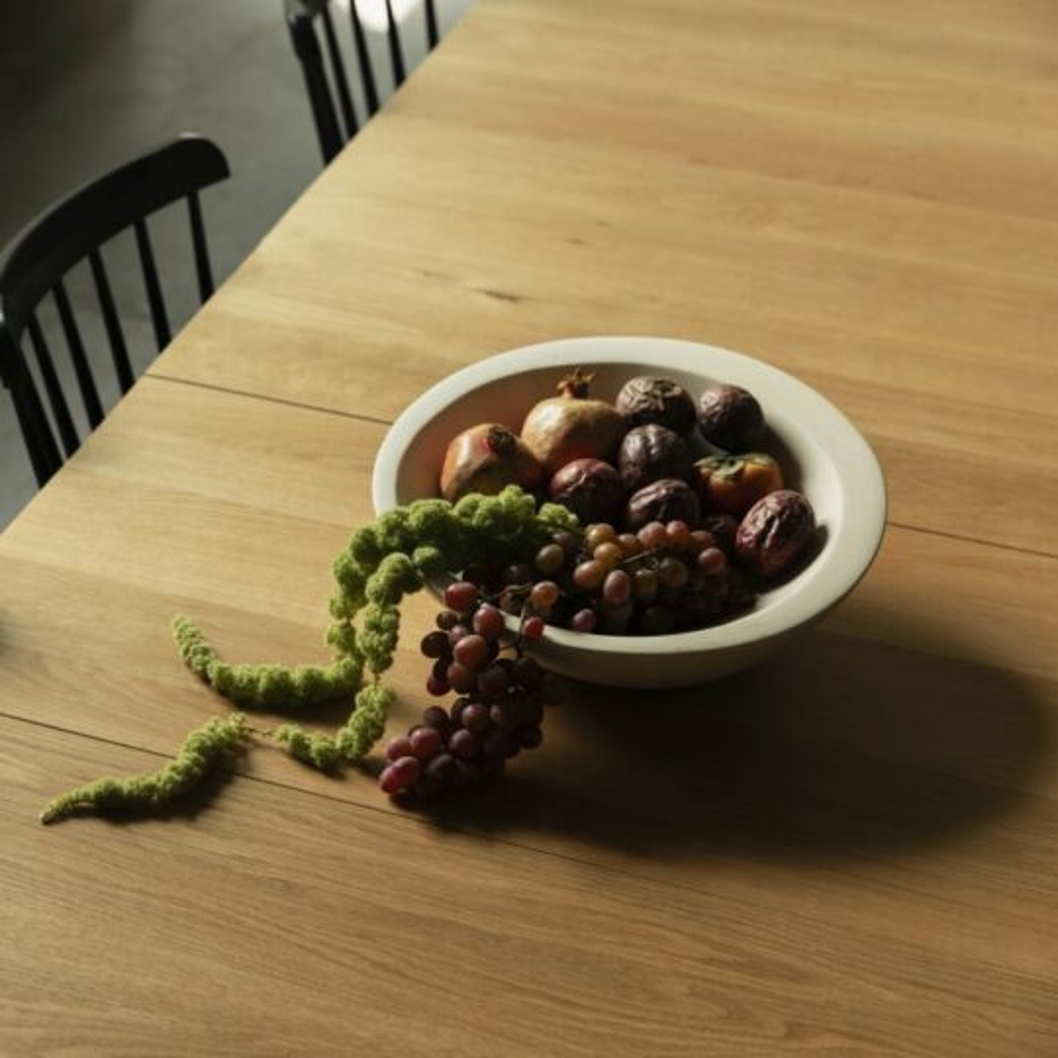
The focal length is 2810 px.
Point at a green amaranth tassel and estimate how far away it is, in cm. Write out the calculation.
Position in the image: (353, 647)
Opposite edges: (44, 819), (533, 498)
Size in the image = √((533 − 44)² + (819 − 498)²) = 585 px
Real size ≈ 37.0 cm
Distance = focal length × real size / size in the image = 2810 × 37.0 / 585 = 177.7 cm
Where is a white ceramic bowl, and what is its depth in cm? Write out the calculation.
Position in the image: (698, 369)
Opposite edges: (412, 404), (870, 561)
Size in the image = √((870 − 412)² + (561 − 404)²) = 484 px
Real size ≈ 32.0 cm
Distance = focal length × real size / size in the image = 2810 × 32.0 / 484 = 185.8 cm
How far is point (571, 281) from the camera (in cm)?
229.0
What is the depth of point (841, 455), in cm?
185.4
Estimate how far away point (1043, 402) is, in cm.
213.0
